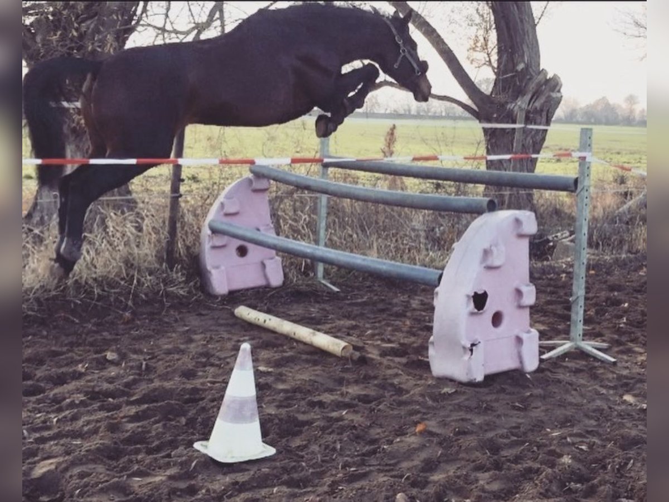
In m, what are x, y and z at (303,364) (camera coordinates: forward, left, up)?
(4.10, 0.16, -0.60)

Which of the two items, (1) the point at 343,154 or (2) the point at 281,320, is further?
(1) the point at 343,154

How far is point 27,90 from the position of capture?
4070mm

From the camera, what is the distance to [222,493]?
8.46 feet

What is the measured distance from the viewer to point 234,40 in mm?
4426

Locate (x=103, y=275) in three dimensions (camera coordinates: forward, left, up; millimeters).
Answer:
(5539, 1646, -173)

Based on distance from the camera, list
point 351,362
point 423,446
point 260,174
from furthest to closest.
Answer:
point 260,174 → point 351,362 → point 423,446

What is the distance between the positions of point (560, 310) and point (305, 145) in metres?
3.14

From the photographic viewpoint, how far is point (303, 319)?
5191 mm

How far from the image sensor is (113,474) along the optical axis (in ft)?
8.86

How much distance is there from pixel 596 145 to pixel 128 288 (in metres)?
7.08

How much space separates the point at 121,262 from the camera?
5680 mm

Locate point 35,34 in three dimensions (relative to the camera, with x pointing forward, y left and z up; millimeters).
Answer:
(6387, 2457, 1774)

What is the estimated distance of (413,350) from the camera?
4.41 meters

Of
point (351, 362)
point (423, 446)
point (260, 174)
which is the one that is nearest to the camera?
point (423, 446)

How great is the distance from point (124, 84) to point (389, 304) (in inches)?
96.3

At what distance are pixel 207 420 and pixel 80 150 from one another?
13.3 ft

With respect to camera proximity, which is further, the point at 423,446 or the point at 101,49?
the point at 101,49

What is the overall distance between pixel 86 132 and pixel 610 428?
4.94m

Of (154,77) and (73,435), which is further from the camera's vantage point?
(154,77)

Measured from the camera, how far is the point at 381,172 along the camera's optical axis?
203 inches

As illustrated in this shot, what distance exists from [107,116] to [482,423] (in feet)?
8.51

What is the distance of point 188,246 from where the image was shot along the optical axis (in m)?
6.16
